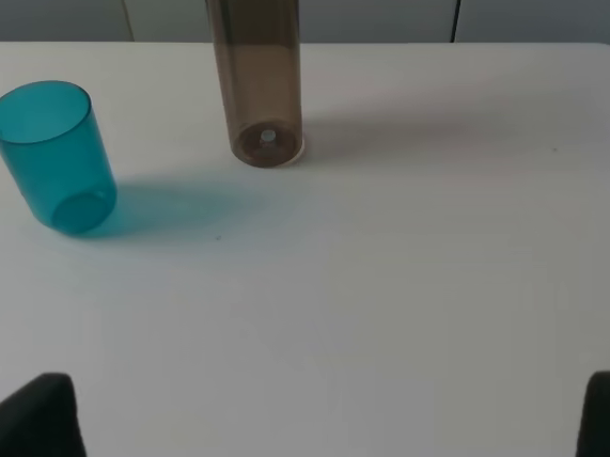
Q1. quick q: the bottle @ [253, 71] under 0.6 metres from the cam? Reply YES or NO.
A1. YES

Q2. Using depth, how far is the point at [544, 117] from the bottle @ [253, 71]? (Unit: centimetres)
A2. 27.1

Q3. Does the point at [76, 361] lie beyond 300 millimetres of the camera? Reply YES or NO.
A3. YES

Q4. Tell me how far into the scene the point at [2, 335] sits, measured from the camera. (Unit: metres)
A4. 0.429

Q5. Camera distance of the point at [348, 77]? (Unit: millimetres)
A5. 619

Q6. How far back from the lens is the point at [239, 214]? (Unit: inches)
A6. 19.7

